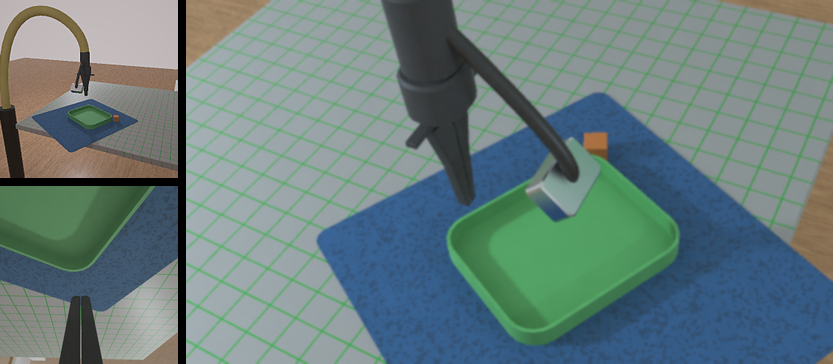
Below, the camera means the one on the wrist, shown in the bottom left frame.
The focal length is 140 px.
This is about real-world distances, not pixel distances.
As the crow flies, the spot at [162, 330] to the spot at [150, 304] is 0.148 metres.
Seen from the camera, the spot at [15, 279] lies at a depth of 0.238 metres.
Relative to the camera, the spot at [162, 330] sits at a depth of 0.397 metres.
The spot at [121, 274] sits 0.234 metres from the camera.
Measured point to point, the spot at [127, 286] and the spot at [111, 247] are 0.091 metres apart.
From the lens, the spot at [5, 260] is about 0.207 metres away.
